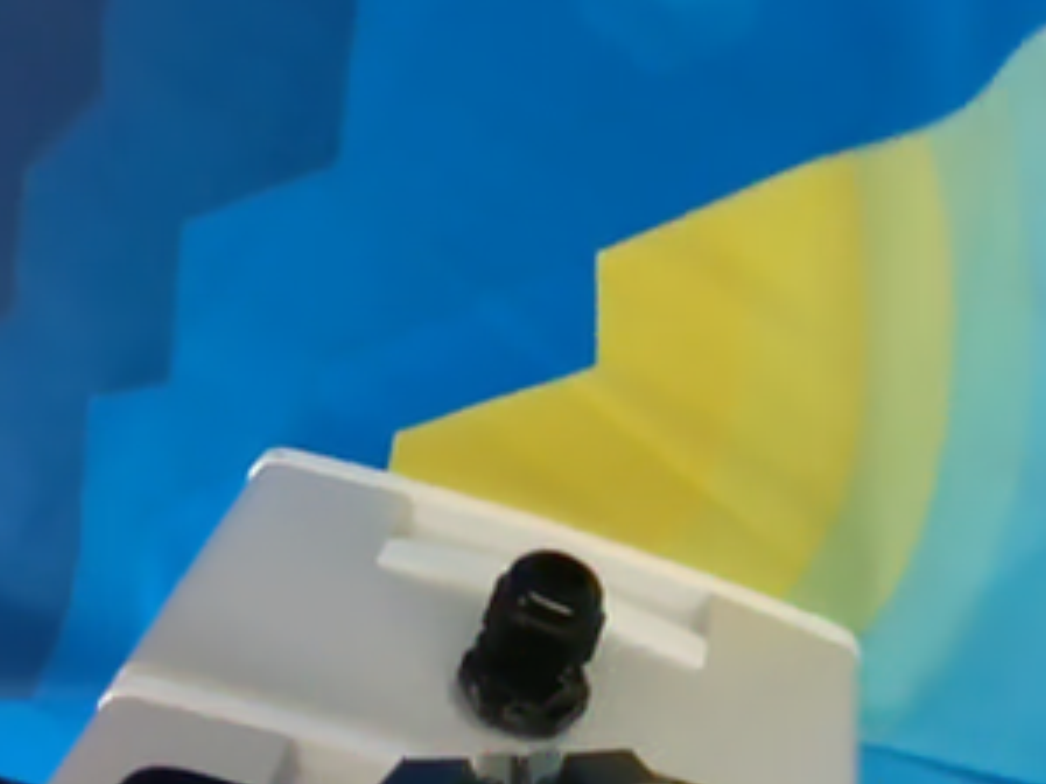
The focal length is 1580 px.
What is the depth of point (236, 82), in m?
0.382
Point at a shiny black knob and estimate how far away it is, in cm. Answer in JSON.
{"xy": [536, 635], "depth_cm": 34.8}
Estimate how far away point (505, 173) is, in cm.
38.0
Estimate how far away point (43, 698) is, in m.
0.481
